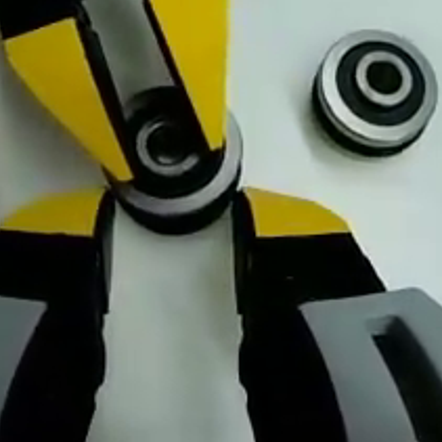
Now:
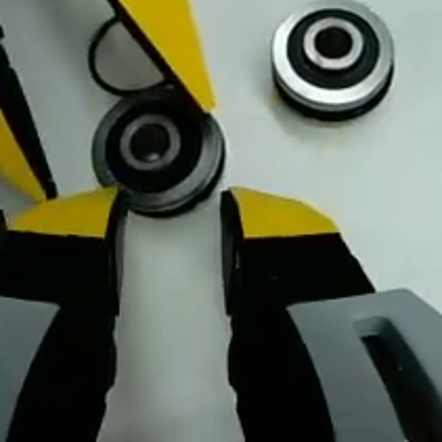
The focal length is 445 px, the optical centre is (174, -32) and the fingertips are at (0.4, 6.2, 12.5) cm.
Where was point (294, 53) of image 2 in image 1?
[343, 78]
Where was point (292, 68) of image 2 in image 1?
[338, 93]
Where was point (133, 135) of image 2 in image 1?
[151, 133]
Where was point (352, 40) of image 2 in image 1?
[402, 80]
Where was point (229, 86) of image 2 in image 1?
[265, 97]
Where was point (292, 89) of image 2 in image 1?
[334, 113]
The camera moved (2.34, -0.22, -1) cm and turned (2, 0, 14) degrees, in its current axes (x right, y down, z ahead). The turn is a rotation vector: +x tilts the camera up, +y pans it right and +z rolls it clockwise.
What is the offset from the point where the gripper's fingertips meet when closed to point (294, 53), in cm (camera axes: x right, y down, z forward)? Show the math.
Same point in image 1: (343, 78)
Lens distortion: too large to triangulate
Depth ≈ 14.2 cm
Right of the camera ≈ 4.0 cm
Down from the camera ≈ 2.8 cm
From the fingertips = (right, down, depth) - fingertips = (4.0, 2.8, 14.2) - (0.4, 6.2, 12.5) = (3.6, -3.4, 1.7) cm
Is that point where the fingertips would close? no
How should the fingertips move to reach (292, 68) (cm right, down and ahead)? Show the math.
Same point in image 1: (338, 93)
Lens distortion: too large to triangulate
Depth ≈ 13.8 cm
Right of the camera ≈ 3.8 cm
Down from the camera ≈ 3.2 cm
From the fingertips = (right, down, depth) - fingertips = (3.8, 3.2, 13.8) - (0.4, 6.2, 12.5) = (3.4, -3.0, 1.3) cm
Is that point where the fingertips would close? no
